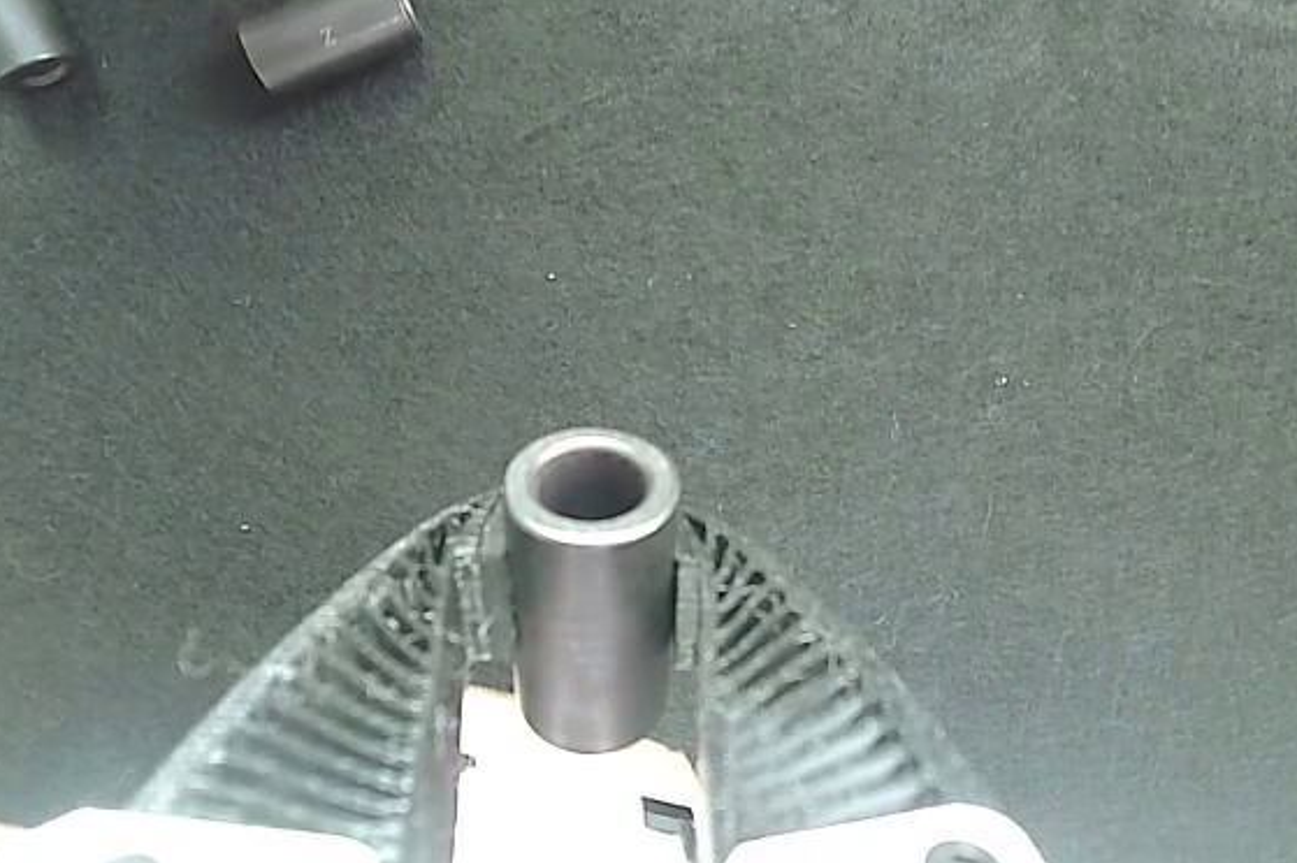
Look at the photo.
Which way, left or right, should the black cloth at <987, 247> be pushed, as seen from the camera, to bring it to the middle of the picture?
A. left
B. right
A
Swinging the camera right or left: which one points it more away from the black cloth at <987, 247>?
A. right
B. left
B
